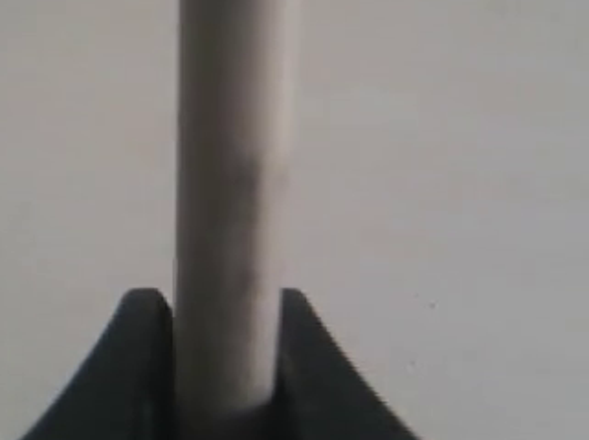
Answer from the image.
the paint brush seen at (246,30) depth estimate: 0.071 m
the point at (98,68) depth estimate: 0.329 m
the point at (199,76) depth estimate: 0.074 m
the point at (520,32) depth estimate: 0.428 m
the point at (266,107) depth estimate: 0.075 m
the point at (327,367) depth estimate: 0.098 m
